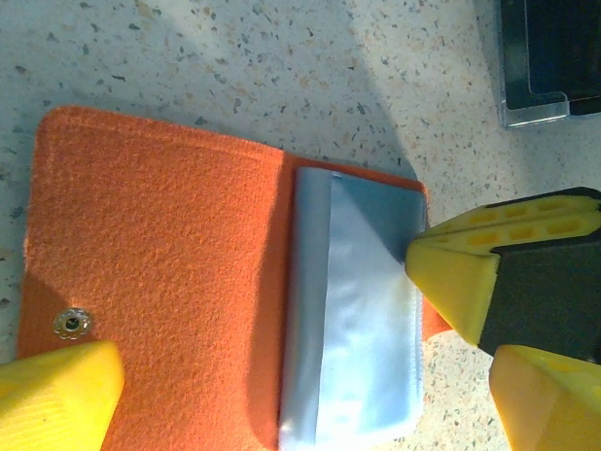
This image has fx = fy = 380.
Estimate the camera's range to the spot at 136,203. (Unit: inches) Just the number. 3.8
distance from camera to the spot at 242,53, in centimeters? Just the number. 12.1
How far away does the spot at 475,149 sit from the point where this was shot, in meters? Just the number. 0.198
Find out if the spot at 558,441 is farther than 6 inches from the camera No.
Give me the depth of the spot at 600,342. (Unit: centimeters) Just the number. 11.0
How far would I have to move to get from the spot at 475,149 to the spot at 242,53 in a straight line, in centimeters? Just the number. 13.5
